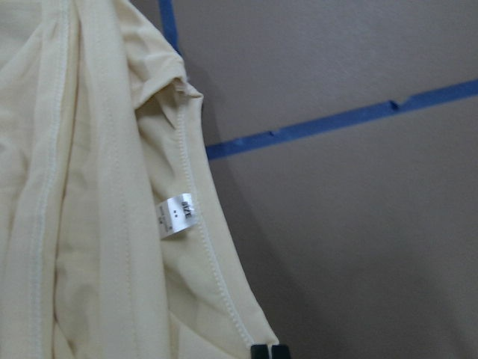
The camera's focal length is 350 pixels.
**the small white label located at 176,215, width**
The width across the small white label located at 176,215 works out to 2.1 centimeters.

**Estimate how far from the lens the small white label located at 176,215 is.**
The small white label located at 176,215 sits 18.7 centimeters from the camera.

